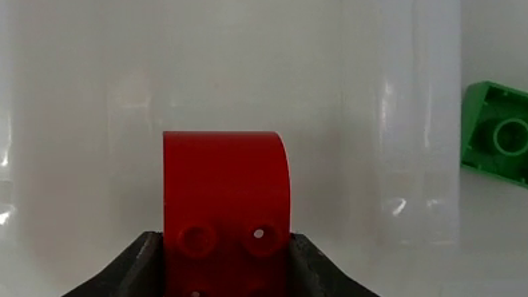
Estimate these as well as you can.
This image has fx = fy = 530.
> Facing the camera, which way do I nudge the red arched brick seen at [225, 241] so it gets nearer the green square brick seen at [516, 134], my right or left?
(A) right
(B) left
(B)
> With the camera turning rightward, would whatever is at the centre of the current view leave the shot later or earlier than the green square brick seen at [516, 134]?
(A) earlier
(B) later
(A)
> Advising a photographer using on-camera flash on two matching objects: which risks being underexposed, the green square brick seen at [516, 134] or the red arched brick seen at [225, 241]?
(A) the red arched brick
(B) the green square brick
(B)
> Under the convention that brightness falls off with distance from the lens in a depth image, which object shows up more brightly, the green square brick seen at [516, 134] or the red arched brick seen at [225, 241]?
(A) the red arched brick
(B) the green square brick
(A)
